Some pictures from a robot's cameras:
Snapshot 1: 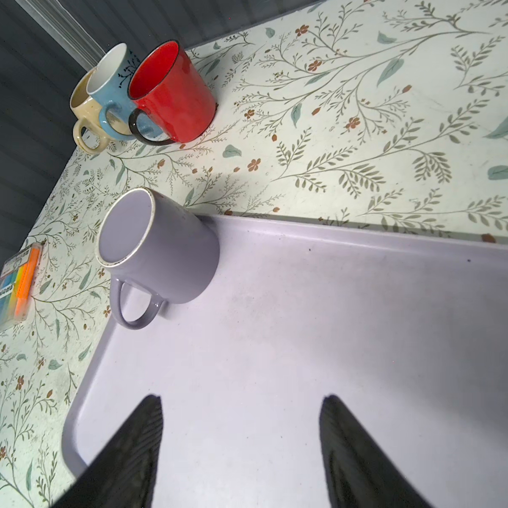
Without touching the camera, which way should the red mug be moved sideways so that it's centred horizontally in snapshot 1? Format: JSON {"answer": "right"}
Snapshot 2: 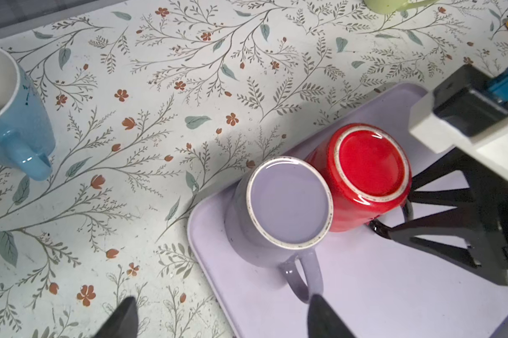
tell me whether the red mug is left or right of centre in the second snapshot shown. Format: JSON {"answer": "right"}
